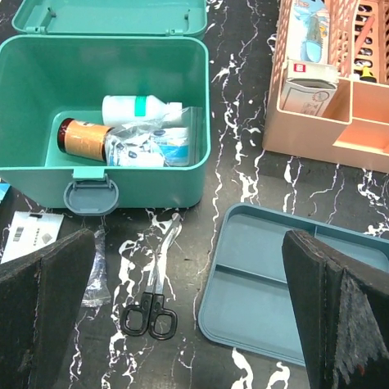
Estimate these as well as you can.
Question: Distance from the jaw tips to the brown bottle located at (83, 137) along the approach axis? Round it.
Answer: 22cm

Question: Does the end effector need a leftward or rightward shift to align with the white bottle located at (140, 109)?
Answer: Left

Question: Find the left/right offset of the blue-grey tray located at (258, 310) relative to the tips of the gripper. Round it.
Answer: Right by 7cm

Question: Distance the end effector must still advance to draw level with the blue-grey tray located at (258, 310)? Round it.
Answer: 5cm

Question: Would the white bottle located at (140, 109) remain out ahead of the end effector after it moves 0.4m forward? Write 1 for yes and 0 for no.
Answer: 0

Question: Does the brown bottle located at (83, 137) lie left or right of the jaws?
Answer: Left

